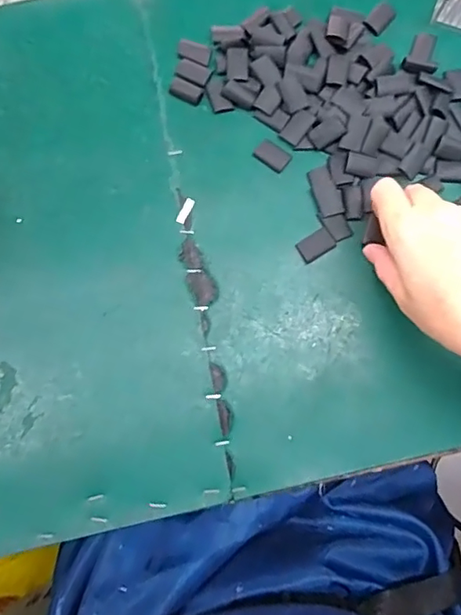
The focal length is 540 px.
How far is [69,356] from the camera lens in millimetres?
374

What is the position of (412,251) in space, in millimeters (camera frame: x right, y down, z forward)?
(102, -32, 300)

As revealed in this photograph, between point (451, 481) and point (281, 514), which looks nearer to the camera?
point (281, 514)

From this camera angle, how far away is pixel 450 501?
112.7 centimetres

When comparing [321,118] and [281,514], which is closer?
[321,118]

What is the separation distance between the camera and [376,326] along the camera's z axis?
0.371 metres

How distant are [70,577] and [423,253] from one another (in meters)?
0.406

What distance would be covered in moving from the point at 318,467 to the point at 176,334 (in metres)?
0.128

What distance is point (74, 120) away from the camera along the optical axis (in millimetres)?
399

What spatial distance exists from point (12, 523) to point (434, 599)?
312mm

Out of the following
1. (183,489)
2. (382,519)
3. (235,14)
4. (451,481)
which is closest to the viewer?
(183,489)

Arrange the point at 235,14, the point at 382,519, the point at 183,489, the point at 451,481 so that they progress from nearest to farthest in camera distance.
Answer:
the point at 183,489 < the point at 235,14 < the point at 382,519 < the point at 451,481

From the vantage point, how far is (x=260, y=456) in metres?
0.361

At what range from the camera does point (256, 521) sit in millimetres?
425

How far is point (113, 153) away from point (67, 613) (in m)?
0.382

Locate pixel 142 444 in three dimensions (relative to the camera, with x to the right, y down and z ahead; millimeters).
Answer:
(-58, 90, 366)

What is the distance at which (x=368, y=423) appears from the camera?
362mm

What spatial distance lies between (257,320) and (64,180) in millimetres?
175

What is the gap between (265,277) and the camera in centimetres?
37.7

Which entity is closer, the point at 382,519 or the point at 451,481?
the point at 382,519

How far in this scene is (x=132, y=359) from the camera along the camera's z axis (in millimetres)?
373

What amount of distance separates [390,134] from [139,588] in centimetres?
38.4

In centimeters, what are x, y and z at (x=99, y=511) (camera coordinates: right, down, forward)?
(-8.4, 13.1, 35.9)
